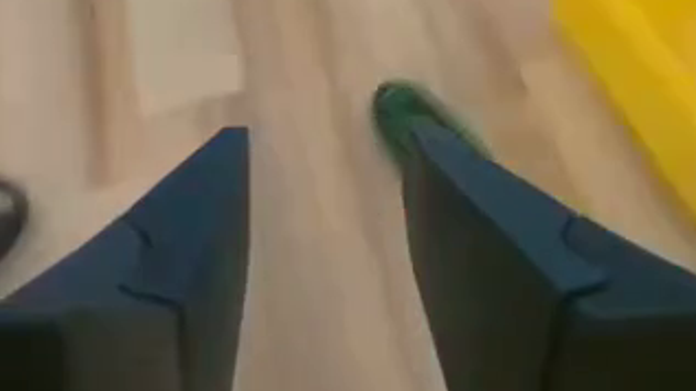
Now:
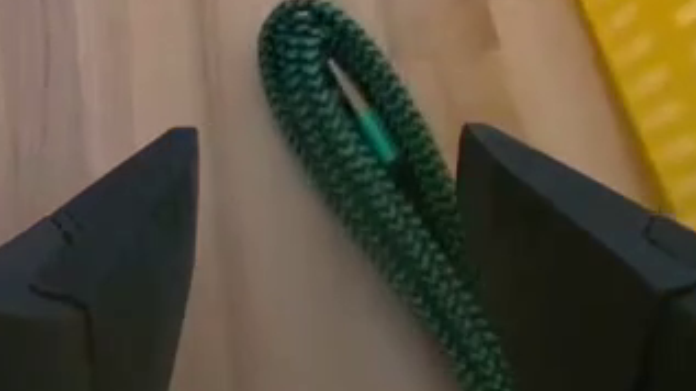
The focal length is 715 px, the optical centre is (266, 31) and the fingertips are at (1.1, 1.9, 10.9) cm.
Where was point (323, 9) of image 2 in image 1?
[405, 85]
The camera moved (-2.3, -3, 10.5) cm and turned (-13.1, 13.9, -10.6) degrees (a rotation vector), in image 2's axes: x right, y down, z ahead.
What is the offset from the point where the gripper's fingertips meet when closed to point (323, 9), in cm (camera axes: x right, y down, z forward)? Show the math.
Match in image 1: (405, 85)
Lens distortion: small
Corrected for the turn = (405, 85) rotated by (13.1, -13.9, 10.6) degrees = (233, -70)
Shift in x = 233 - 323 = -90 px
Pixels from centre = 233 - 266 = -33 px
Depth = (focal length * move right - pixels from centre * move ahead) / shift = (715 * (-2.3) - (-33) * 10.5) / (-90) = (-1644.5 - (-346.5)) / (-90) = -1298 / (-90) = 14.4 cm
Right of the camera = (x - centre x) * depth / focal length = (323 - 266) * 14.4 / 715 = 1.1 cm
Down from the camera = (y - centre y) * depth / focal length = (9 - 31) * 14.4 / 715 = -0.4 cm
From the fingertips = (right, down, depth) - fingertips = (1.1, -0.4, 14.4) - (1.1, 1.9, 10.9) = (0.0, -2.3, 3.5) cm
If I closed now, would that point be between the fingertips? no
